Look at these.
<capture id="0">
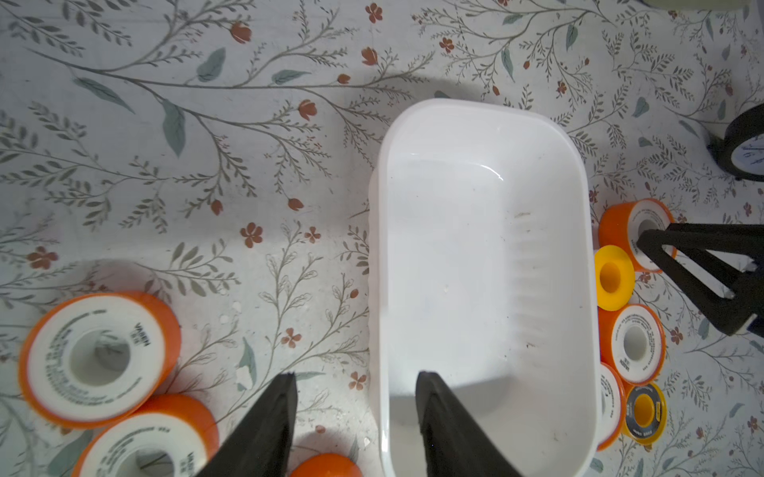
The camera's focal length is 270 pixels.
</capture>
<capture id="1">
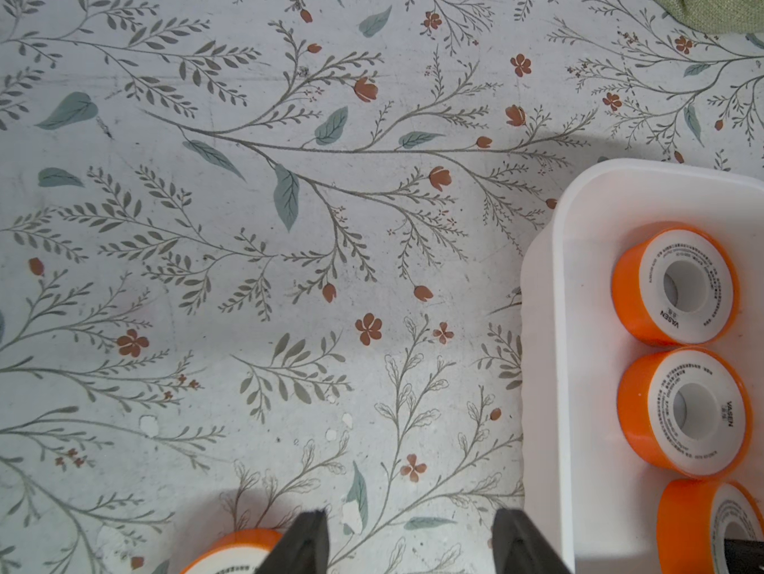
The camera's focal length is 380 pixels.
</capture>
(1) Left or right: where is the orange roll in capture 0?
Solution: left
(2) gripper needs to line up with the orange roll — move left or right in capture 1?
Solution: right
